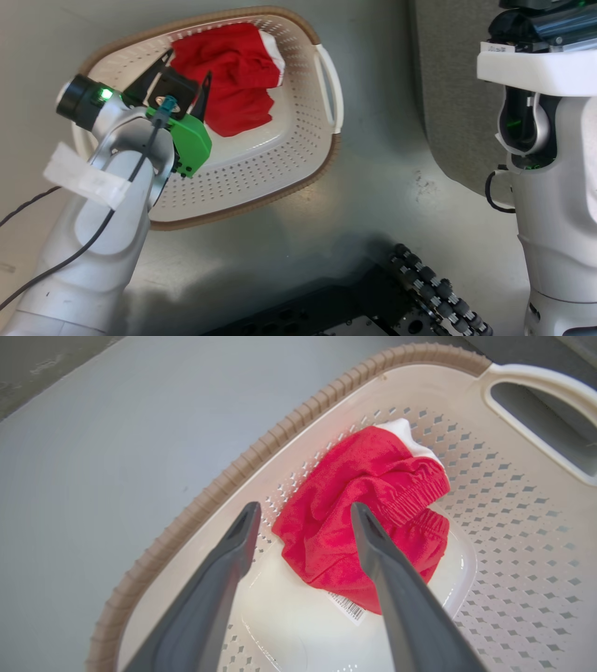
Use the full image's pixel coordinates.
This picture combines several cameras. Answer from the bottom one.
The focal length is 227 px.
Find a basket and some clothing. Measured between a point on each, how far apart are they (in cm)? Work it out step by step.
Basket: at (280, 437), depth ≈ 12.0 cm
Clothing: at (373, 491), depth ≈ 15.2 cm
Gap across the image ≈ 6.6 cm
Depth gap = 15.2 − 12.0 = 3.2 cm
Distance = √(gap across the image² + depth gap²) = √(6.6² + 3.2²) = 7.3 cm
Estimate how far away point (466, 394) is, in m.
0.15
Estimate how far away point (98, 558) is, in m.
0.24
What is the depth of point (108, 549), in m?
0.25
